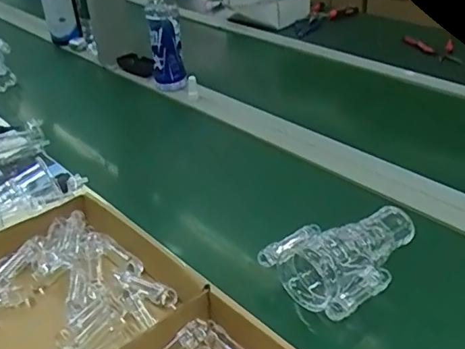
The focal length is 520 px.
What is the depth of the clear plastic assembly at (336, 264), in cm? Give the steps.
Opposite edges: (286, 291), (415, 226)
Actual size ≈ 17.4 cm
Size in pixels = √((415 - 286)² + (291 - 226)²) = 144 px
Distance from the camera = focal length × actual size / size in pixels = 520 × 17.4 / 144 = 62.8 cm
